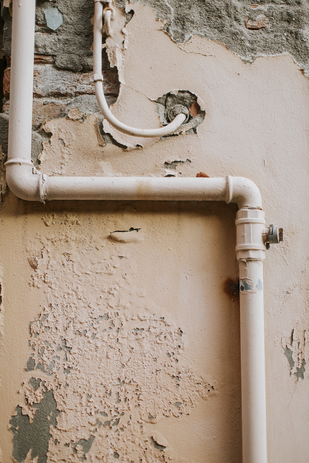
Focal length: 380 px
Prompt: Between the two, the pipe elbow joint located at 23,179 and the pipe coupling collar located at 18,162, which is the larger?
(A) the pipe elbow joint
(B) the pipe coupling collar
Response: (A)

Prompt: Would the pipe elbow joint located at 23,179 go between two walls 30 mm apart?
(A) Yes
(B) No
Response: (B)

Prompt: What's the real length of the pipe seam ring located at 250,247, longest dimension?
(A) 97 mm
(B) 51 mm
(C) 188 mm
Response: (B)

